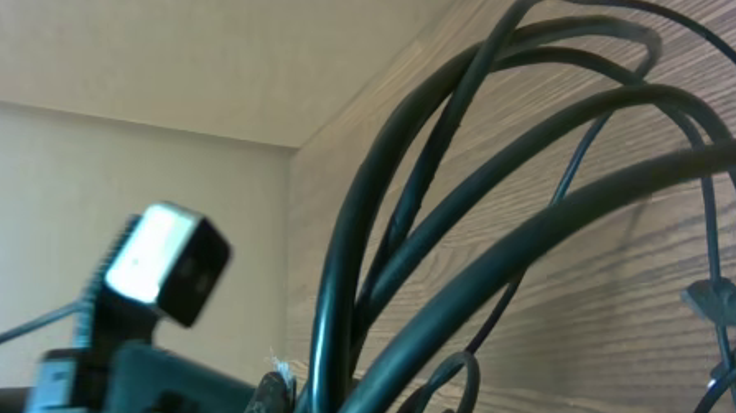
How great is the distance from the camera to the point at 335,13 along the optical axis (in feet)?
1.87

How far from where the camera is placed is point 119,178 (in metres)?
0.90

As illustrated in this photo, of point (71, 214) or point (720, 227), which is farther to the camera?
point (71, 214)

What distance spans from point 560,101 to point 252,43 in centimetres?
37.1

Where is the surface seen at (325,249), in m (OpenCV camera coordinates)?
(-0.066, 0.065, 0.811)

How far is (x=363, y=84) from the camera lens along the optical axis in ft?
2.37

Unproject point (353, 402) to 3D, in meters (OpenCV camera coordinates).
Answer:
(-0.002, 0.024, 0.066)

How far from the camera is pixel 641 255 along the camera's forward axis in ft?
1.09

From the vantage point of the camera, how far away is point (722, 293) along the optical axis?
11.37 inches

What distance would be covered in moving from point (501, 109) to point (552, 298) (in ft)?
0.55

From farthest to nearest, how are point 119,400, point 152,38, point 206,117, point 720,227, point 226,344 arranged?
1. point 226,344
2. point 206,117
3. point 152,38
4. point 720,227
5. point 119,400

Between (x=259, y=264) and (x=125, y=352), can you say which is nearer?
(x=125, y=352)

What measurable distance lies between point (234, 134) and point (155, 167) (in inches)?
6.29

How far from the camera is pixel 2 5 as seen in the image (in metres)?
0.55

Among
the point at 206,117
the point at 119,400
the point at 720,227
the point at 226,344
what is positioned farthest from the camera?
the point at 226,344

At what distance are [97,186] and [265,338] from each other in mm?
396

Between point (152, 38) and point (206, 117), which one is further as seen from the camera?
point (206, 117)

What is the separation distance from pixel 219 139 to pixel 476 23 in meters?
0.61

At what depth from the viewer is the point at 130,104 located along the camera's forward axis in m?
0.78

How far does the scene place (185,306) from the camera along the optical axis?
8.62 inches

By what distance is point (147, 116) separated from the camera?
82.5 centimetres

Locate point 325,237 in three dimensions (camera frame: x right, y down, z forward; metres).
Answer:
(-0.067, 0.048, 0.816)

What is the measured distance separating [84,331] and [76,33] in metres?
0.55
